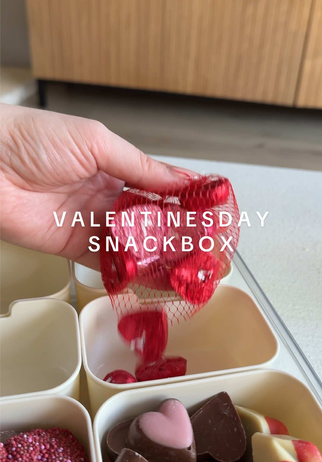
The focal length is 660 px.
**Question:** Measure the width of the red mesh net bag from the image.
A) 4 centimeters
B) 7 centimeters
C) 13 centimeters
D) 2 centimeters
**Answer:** B) 7 centimeters

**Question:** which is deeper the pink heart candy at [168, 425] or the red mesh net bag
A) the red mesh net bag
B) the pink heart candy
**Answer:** A) the red mesh net bag

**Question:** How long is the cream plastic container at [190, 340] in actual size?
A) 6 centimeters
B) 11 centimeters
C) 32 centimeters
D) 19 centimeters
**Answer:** B) 11 centimeters

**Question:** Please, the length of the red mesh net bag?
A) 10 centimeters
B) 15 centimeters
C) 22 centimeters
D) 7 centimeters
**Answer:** A) 10 centimeters

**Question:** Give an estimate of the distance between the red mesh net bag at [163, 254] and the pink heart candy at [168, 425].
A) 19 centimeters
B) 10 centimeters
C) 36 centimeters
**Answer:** B) 10 centimeters

